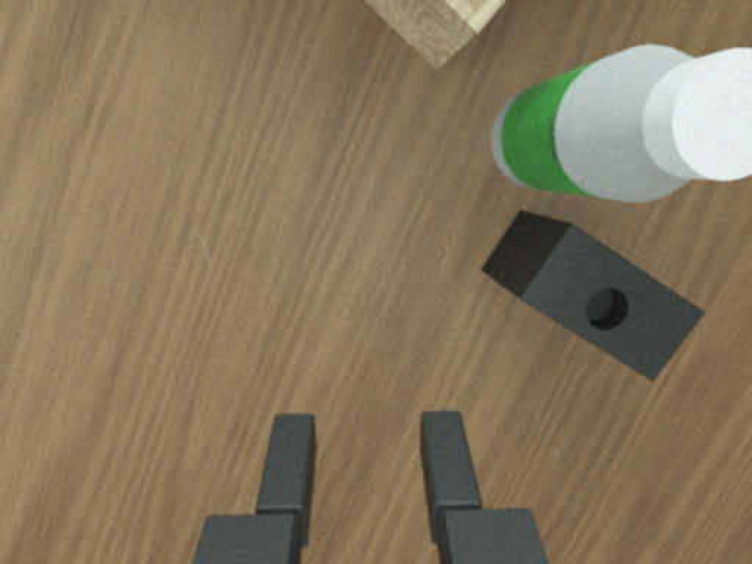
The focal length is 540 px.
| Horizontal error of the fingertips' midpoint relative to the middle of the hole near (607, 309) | 9.7 centimeters |
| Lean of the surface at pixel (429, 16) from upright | 0° |
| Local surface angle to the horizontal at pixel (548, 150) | 90° |
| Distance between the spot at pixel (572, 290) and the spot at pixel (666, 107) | 8.7 centimeters |
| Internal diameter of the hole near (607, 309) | 1.7 centimeters |
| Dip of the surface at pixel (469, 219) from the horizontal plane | 0° |
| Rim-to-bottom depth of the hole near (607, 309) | 1.2 centimeters |
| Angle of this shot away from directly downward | 13° |
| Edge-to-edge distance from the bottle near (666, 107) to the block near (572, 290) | 1.1 centimeters |
